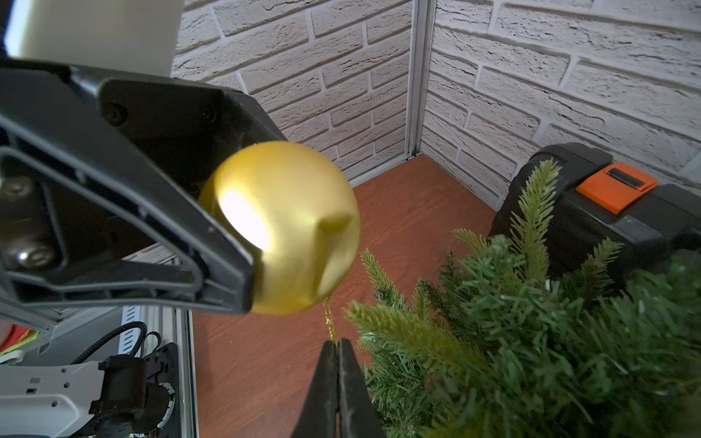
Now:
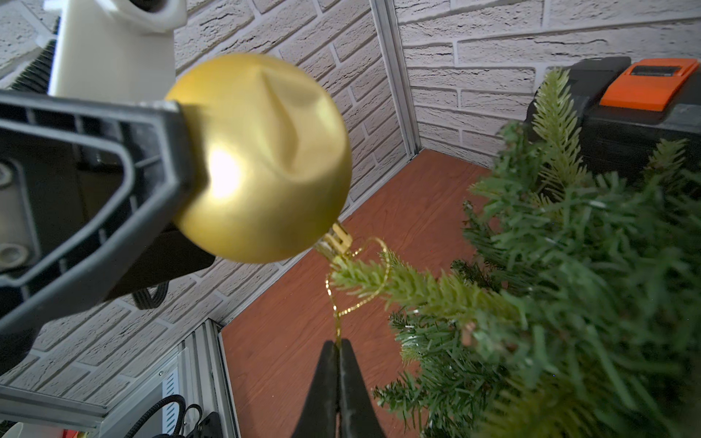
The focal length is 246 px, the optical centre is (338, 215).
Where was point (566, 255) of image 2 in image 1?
[506, 332]
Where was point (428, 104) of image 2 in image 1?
[438, 114]
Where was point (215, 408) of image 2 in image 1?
[174, 340]
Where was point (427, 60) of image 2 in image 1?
[450, 71]
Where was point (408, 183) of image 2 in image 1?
[399, 181]
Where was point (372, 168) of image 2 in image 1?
[369, 156]
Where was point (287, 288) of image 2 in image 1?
hidden
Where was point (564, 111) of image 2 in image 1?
[546, 198]
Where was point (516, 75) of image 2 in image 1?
[523, 119]
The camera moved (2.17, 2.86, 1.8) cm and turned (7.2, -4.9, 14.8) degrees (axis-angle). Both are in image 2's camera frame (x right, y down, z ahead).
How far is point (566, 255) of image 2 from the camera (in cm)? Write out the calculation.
Match in image 1: (506, 332)
Lens distortion: small, but non-square pixels can throw off triangulation
Depth by eye ≈ 7.8 cm
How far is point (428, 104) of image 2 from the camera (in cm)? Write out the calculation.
Match in image 1: (438, 114)
Lens distortion: small, but non-square pixels can throw off triangulation
Depth by eye ≈ 55.5 cm
